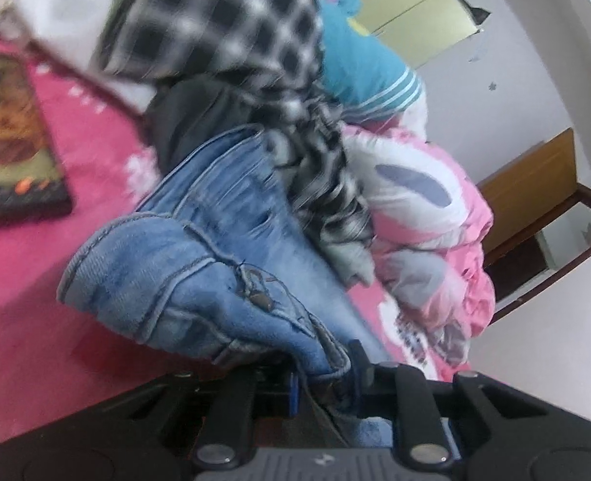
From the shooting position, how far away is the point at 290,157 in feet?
1.425

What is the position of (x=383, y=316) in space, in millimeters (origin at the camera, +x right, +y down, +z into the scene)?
(164, 142, 649)

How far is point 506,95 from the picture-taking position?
2331mm

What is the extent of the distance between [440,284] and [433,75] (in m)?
2.183

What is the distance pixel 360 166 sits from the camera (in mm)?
620

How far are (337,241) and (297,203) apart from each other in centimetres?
8.6

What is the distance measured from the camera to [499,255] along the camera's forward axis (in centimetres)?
270.3

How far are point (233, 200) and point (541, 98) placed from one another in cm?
305.8

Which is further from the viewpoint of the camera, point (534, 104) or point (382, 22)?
point (534, 104)

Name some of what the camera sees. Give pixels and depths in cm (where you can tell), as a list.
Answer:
- teal garment [359, 62]: 62.2 cm
- pink-and-white padded garment [426, 222]: 72.2 cm
- phone [5, 140]
- black-and-white checked shirt [233, 19]: 31.3 cm
- pink bed cover [5, 271]

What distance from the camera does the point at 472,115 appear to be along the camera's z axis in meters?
2.433

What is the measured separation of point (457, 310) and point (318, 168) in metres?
0.551

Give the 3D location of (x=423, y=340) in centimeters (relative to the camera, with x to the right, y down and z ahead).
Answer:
(30.0, 23.5, 78.0)

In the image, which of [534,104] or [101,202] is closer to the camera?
[101,202]

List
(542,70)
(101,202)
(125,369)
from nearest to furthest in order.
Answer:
(125,369) < (101,202) < (542,70)

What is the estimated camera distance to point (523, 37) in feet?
6.826

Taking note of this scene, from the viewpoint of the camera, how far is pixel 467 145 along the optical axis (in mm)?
2526

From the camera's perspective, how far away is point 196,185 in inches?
11.96
